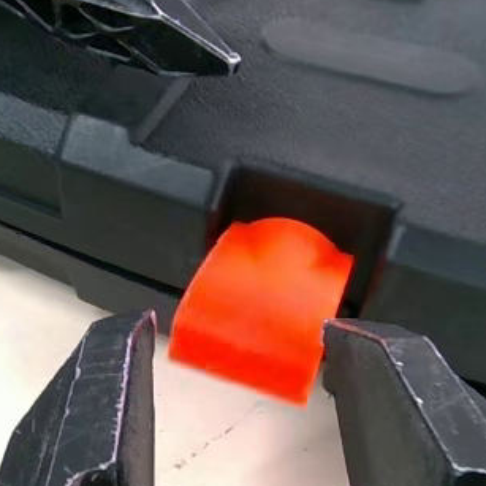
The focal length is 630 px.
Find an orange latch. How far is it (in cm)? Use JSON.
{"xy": [260, 301], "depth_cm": 11.7}
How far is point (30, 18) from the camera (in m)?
0.147
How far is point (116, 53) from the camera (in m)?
0.144
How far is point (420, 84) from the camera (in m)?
0.152
